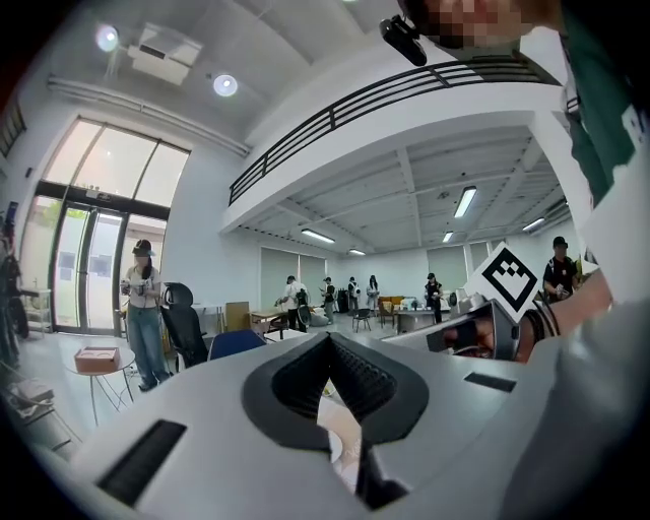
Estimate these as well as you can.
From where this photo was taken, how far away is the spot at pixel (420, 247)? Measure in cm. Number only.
514.7
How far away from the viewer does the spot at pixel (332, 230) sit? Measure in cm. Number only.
370.1
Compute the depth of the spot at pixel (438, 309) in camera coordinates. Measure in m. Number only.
3.349
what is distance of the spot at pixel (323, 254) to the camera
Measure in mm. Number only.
6042
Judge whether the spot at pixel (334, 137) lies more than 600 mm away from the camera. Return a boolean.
true
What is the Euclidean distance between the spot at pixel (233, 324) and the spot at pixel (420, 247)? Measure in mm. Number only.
6302
